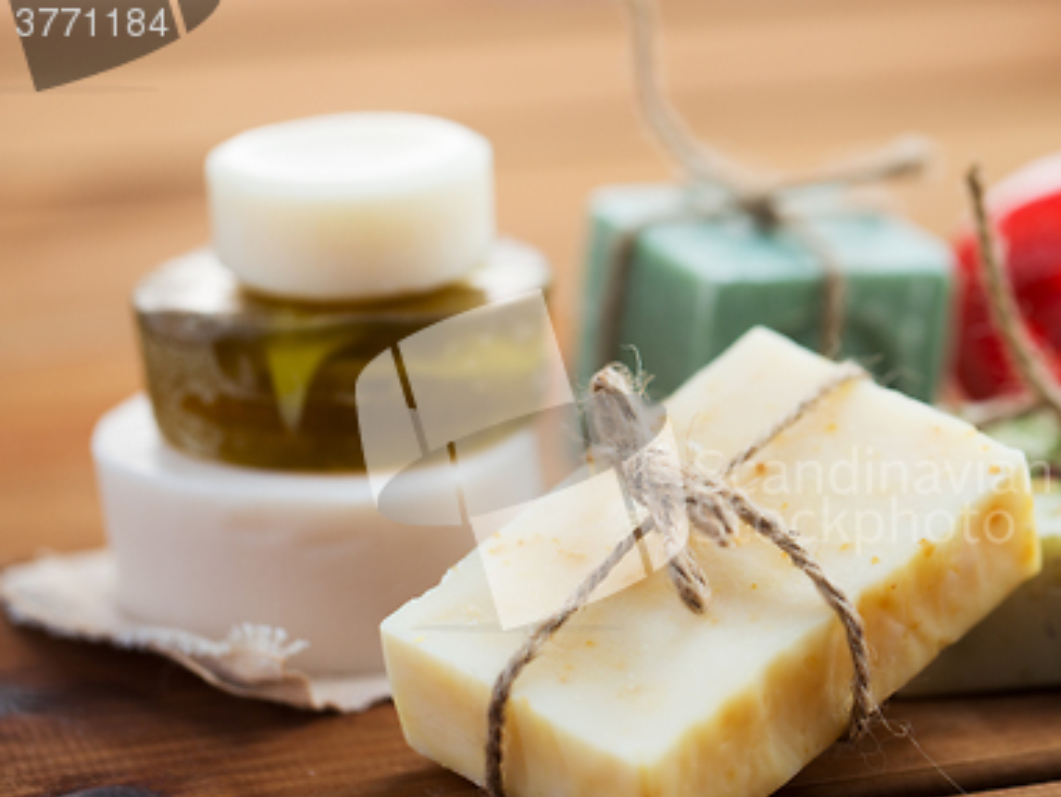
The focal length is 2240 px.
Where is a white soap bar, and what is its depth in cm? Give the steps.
Position in the image: (765, 628)
Opposite edges: (454, 767), (1015, 451)
Size in the image = sqrt((1015 - 454)^2 + (767 - 451)^2) = 644 px
Real size ≈ 8.8 cm
Distance = focal length * real size / size in the image = 2240 * 8.8 / 644 = 30.6 cm
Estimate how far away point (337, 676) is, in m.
0.349
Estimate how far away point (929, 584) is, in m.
0.312
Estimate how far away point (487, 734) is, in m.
0.300
